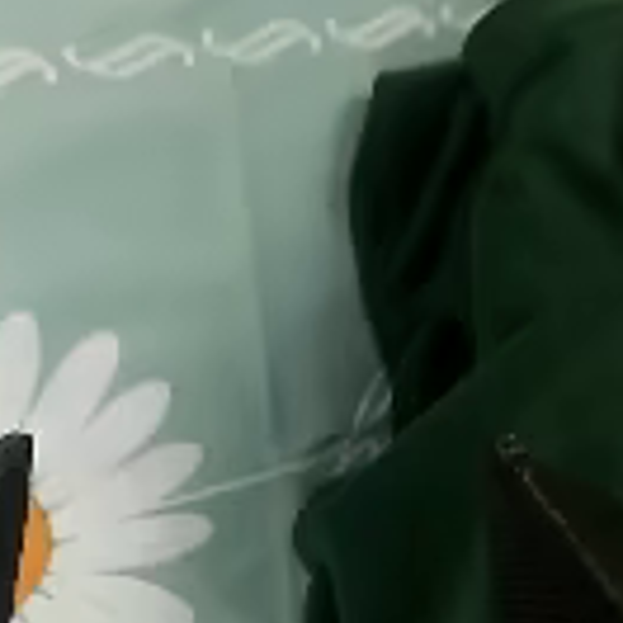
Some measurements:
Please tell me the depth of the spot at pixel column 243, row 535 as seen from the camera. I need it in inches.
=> 12.2 in or so.
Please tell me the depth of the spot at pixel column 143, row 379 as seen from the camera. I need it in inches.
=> 11.4 in or so.
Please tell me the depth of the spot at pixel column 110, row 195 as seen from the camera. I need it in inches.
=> 11.1 in or so.
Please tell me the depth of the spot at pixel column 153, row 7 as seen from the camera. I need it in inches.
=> 11.1 in or so.
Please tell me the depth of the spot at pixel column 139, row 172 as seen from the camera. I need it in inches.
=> 11.2 in or so.
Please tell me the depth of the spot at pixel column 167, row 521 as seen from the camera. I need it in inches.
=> 11.7 in or so.
